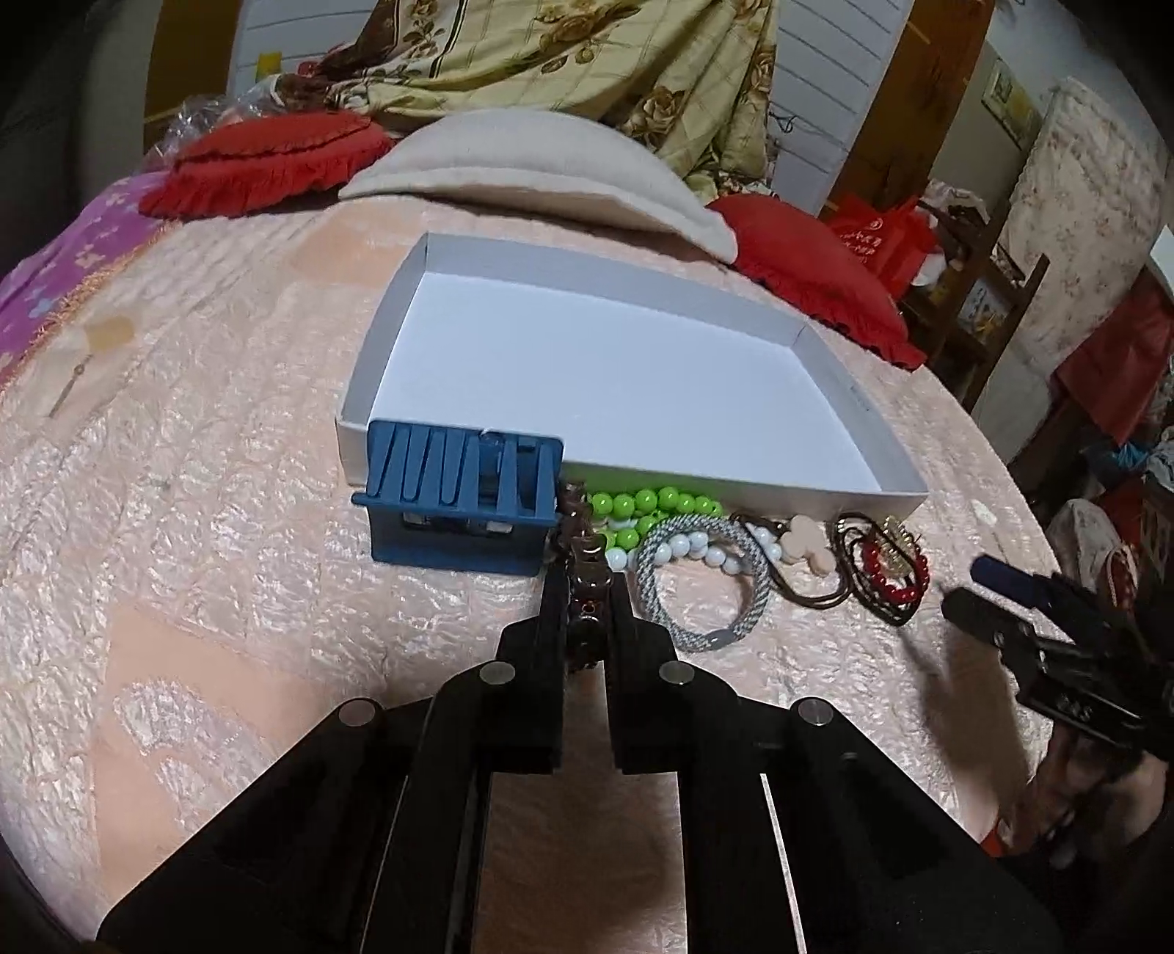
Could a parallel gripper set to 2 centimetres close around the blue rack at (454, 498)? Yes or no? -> no
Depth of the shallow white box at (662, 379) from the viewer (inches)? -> 10.8 inches
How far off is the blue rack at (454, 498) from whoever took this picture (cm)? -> 12.3 centimetres
